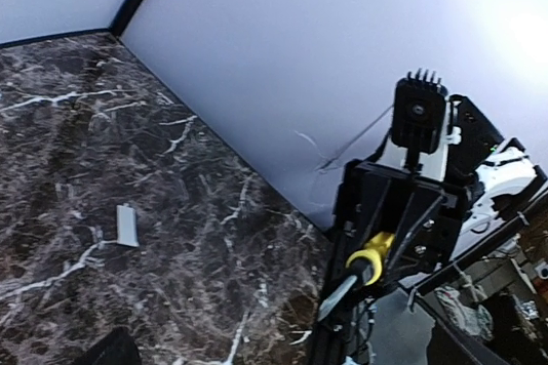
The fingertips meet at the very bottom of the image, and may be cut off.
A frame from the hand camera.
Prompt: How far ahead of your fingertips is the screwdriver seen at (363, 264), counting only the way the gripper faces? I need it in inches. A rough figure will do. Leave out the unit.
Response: 3

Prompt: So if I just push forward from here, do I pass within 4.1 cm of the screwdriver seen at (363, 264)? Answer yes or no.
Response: no

